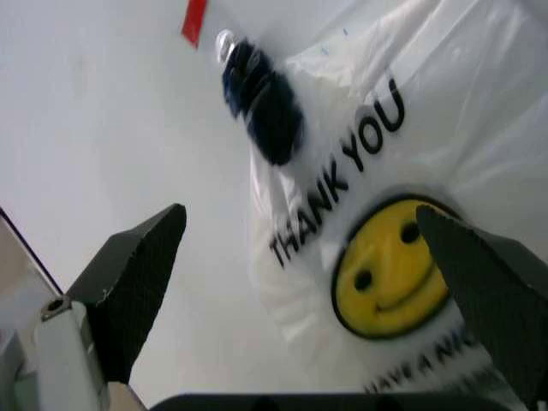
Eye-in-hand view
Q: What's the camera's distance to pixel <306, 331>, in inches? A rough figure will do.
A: 13
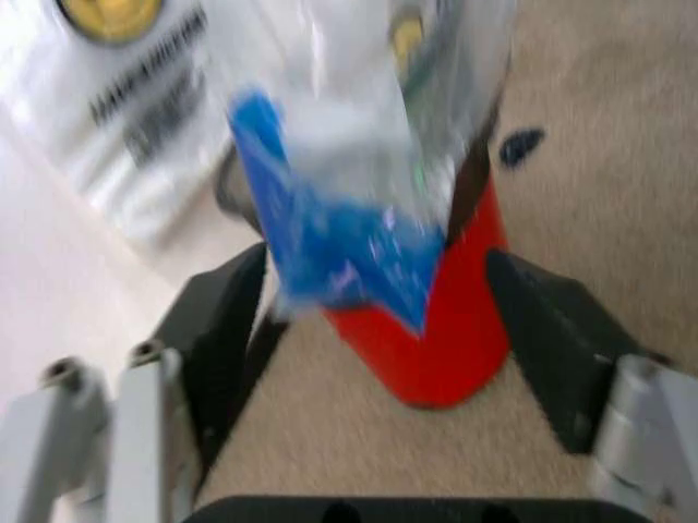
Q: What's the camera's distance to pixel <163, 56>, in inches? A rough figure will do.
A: 17
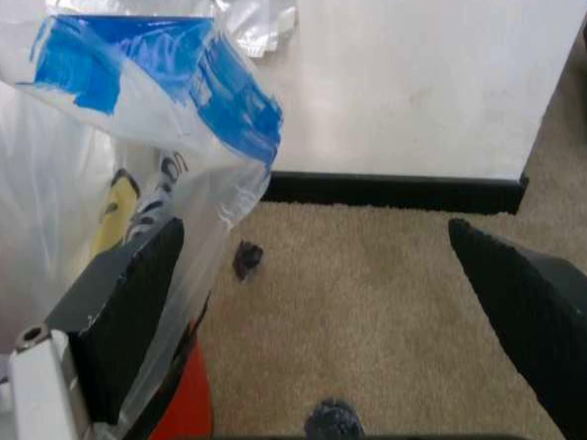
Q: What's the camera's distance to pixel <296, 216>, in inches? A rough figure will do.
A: 22
